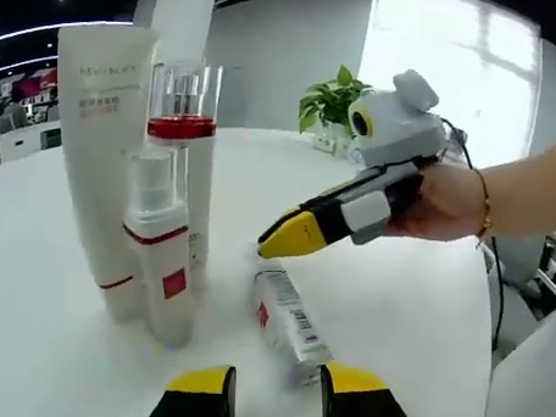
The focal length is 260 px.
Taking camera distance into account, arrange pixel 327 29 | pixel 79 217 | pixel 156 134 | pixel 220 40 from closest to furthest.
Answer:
pixel 79 217
pixel 156 134
pixel 327 29
pixel 220 40

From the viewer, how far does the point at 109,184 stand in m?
0.117

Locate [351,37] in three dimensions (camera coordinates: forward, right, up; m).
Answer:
(1.969, 0.685, 1.649)

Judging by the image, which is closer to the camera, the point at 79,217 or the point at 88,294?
the point at 79,217

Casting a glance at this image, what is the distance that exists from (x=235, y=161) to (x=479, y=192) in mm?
516

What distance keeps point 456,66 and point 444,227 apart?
230.5 cm

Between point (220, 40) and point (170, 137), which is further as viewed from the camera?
point (220, 40)

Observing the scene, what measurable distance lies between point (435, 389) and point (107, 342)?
0.784 feet

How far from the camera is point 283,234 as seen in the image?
0.178 metres

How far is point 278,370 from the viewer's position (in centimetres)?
13.9

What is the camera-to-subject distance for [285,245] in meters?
0.180

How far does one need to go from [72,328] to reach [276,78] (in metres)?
2.823

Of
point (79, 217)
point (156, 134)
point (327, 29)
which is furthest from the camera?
point (327, 29)

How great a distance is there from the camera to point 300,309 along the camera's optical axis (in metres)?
0.155

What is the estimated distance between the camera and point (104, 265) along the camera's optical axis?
0.419ft

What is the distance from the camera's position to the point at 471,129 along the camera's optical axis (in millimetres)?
1637

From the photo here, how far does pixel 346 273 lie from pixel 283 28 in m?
2.937

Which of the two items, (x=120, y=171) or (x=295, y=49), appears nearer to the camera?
(x=120, y=171)

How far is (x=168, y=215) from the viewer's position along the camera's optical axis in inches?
4.32

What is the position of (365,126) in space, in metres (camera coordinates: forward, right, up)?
(0.198, 0.072, 0.070)

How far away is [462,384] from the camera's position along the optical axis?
5.08 inches

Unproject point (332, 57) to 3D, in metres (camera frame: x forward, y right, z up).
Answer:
(2.135, 0.515, 1.467)

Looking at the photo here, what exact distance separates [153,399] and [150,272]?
2.93 inches
